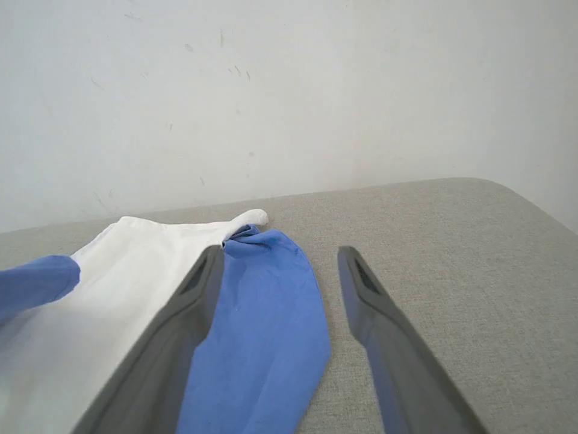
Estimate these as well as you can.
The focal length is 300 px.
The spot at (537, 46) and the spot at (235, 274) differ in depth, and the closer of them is the spot at (235, 274).
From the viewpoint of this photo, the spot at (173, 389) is 6.8 cm away.
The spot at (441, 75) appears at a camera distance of 56.1 cm.
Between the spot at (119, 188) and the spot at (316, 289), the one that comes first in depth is the spot at (316, 289).
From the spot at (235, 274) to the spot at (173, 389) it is 27.0 cm.
